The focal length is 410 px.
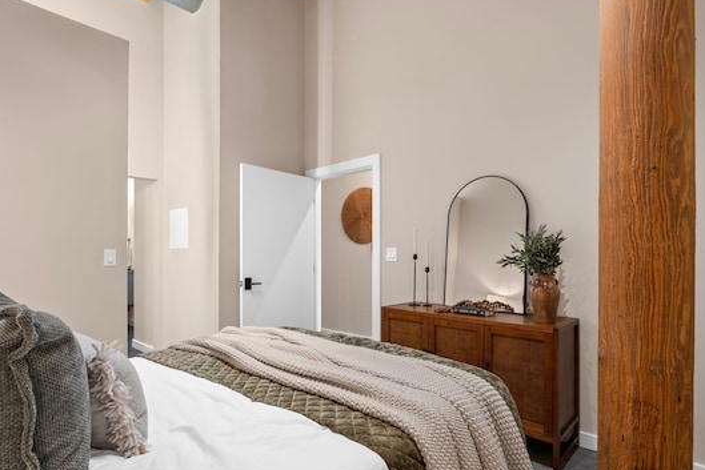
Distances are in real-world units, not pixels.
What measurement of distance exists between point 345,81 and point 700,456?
382cm

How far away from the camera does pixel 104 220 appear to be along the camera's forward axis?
286 cm

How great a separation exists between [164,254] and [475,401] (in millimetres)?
3949

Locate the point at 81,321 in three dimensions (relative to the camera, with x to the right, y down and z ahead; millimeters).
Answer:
(-1824, 588, 2753)

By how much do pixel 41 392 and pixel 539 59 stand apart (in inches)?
122

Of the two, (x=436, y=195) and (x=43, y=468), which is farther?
(x=436, y=195)

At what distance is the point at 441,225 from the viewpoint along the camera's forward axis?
3.22m

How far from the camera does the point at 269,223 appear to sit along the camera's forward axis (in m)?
3.92

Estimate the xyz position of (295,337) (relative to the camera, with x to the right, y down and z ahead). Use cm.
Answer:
(-27, 50, 194)

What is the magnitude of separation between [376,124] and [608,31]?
2723 millimetres

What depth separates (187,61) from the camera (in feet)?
13.7

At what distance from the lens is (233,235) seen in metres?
3.74

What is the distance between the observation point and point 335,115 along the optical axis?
411 centimetres

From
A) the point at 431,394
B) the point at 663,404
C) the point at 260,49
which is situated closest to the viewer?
the point at 663,404

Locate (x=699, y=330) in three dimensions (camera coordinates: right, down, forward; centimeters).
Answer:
(183, 51, 209)

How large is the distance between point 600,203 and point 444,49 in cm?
259

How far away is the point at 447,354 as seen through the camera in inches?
102

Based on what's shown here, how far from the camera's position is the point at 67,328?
882mm

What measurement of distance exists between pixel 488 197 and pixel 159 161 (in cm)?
346

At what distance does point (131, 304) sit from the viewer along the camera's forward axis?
544 centimetres

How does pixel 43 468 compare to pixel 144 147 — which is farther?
pixel 144 147

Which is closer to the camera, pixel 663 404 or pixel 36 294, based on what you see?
pixel 663 404

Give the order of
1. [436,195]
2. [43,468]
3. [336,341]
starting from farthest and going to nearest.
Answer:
[436,195] > [336,341] > [43,468]
